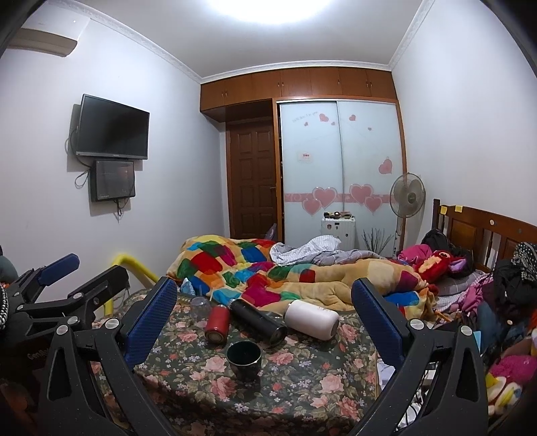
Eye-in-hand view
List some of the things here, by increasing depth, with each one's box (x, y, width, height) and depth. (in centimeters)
red can: [204, 305, 26, 39]; 46.7 cm
clear plastic cup: [190, 296, 21, 27]; 55.0 cm
black flat-screen television: [73, 94, 76, 65]; 104.5 cm
colorful patchwork blanket: [167, 235, 267, 84]; 106.1 cm
white electric fan: [390, 173, 36, 66]; 152.9 cm
brown wooden door: [367, 70, 30, 29]; 179.8 cm
brown wooden door: [339, 67, 32, 30]; 188.1 cm
brown wooden door: [310, 67, 32, 29]; 196.7 cm
brown wooden door: [280, 68, 32, 29]; 205.8 cm
white sliding wardrobe: [279, 100, 124, 156]; 214.4 cm
brown wooden door: [251, 70, 31, 30]; 215.1 cm
brown wooden door: [224, 74, 30, 31]; 224.4 cm
brown wooden door: [200, 80, 25, 31]; 234.4 cm
brown wooden door: [228, 121, 49, 118]; 302.3 cm

